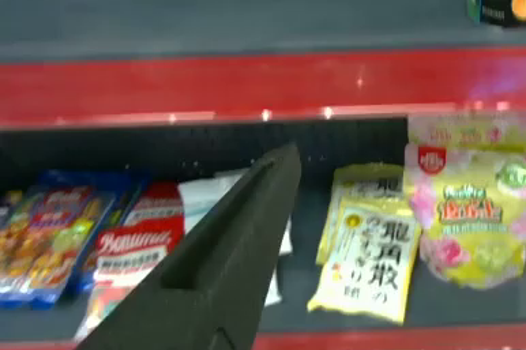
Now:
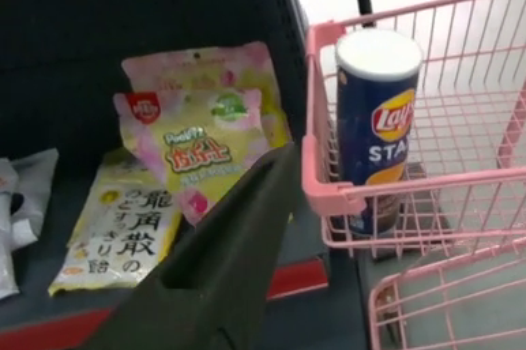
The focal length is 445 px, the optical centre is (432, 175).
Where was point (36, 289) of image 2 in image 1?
[294, 300]
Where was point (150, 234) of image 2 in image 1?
[394, 268]
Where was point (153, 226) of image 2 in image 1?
[395, 259]
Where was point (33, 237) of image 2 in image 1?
[289, 248]
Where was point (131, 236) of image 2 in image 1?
[377, 266]
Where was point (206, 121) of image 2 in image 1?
[488, 183]
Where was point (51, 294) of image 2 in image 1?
[309, 309]
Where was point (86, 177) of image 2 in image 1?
[320, 191]
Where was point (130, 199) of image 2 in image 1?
[371, 227]
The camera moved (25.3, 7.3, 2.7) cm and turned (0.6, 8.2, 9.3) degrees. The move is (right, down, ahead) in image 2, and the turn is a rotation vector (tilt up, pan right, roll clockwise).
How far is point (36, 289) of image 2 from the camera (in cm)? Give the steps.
Same point in image 1: (294, 300)
Lens distortion: small
Corrected for the turn = (294, 300) rotated by (-0.6, -8.2, -9.3) degrees = (244, 339)
Parallax in x = 244 - 36 = 208 px
Pixels from centre = 244 - 432 = -188 px
Depth = (focal length * move right - pixels from centre * move ahead) / parallax = (445 * 25.3 - (-188) * 2.7) / 208 = (11258.5 - (-507.6)) / 208 = 11766.1 / 208 = 56.6 cm
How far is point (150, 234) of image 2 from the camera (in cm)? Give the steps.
Same point in image 1: (394, 268)
Lens distortion: small
Corrected for the turn = (394, 268) rotated by (-0.6, -8.2, -9.3) degrees = (345, 285)
Parallax in x = 345 - 150 = 195 px
Pixels from centre = 345 - 432 = -87 px
Depth = (focal length * move right - pixels from centre * move ahead) / parallax = (445 * 25.3 - (-87) * 2.7) / 195 = (11258.5 - (-234.9)) / 195 = 11493.4 / 195 = 58.9 cm
